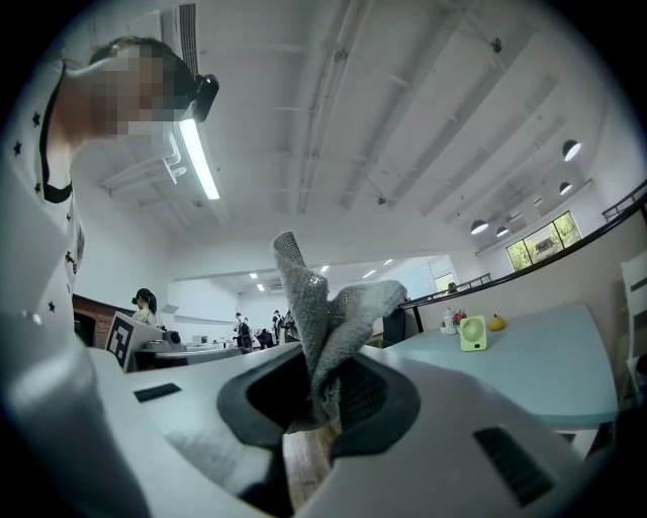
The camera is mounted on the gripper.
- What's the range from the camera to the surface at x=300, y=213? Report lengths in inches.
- Depth: 127.1 inches.
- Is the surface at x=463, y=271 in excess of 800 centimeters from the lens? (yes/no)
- no
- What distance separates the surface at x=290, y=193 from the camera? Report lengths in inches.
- Maybe 101.6 inches.
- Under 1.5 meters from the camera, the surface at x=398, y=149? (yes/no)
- no
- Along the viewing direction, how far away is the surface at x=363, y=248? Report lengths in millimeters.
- It's roughly 3366 millimeters from the lens.
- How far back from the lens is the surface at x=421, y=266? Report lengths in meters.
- It's 5.406 meters away.
